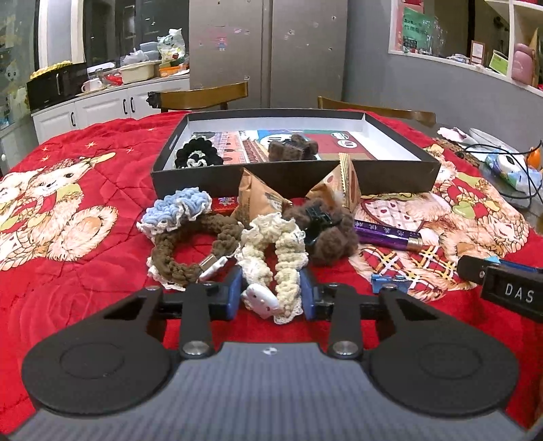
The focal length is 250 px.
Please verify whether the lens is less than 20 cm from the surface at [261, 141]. No
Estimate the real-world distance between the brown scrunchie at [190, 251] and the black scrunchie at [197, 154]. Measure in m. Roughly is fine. Around 0.13 m
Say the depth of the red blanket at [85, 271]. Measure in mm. Around 162 mm
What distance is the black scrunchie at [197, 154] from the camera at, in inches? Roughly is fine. Around 11 in
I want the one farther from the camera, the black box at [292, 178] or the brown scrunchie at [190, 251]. The black box
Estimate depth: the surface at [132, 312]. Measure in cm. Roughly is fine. Around 8 cm
